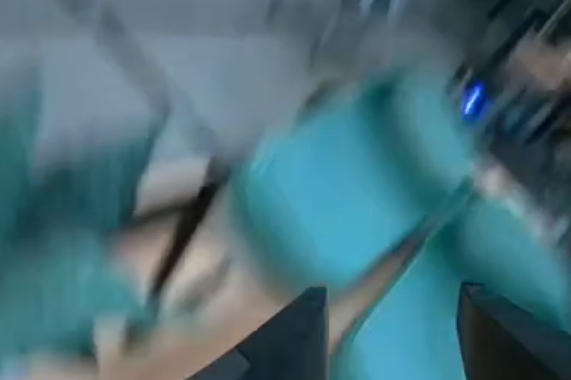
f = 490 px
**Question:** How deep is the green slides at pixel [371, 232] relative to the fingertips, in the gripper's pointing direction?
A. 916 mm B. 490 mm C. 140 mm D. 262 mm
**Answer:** C

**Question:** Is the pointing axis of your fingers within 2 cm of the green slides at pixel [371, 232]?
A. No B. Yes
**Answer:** A

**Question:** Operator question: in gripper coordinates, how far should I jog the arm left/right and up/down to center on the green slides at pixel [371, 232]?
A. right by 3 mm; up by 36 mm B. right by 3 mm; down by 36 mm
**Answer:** B

